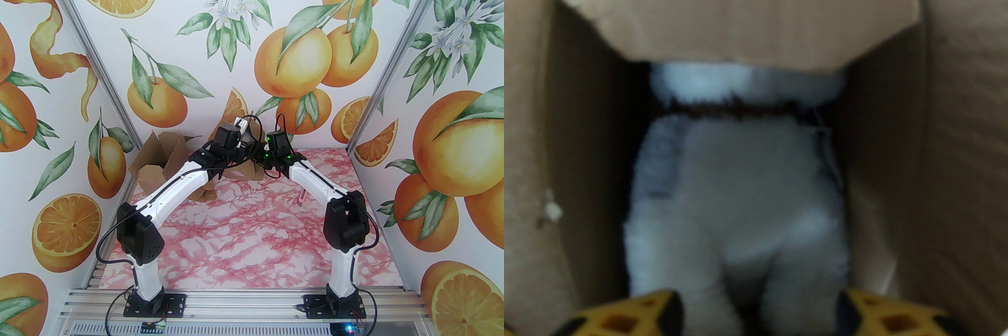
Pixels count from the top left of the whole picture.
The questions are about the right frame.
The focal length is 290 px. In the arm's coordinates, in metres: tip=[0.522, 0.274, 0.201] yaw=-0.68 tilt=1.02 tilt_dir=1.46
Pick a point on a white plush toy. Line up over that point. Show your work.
White plush toy: at (742, 201)
Going straight down, the gripper lands at: (827, 293)
Error right in the picture ≈ -0.021 m
Error up in the picture ≈ 0.042 m
Picture right, in the arm's axes = (cos(yaw), sin(yaw)) = (cos(-0.68), sin(-0.68)) = (0.778, -0.629)
Picture up, in the arm's axes = (-sin(yaw), cos(yaw)) = (0.629, 0.778)
Move = error right × picture right + error up × picture up = -0.021 × (0.778, -0.629) + 0.042 × (0.629, 0.778) = (0.010, 0.046) m
Goal = tip + move = (0.522, 0.274) + (0.010, 0.046) = (0.532, 0.320) m
Length of the move = √(0.010² + 0.046²) = 0.047 m
Lined up before moving (within 0.02 m)? 0.047 ≥ 0.02, so no
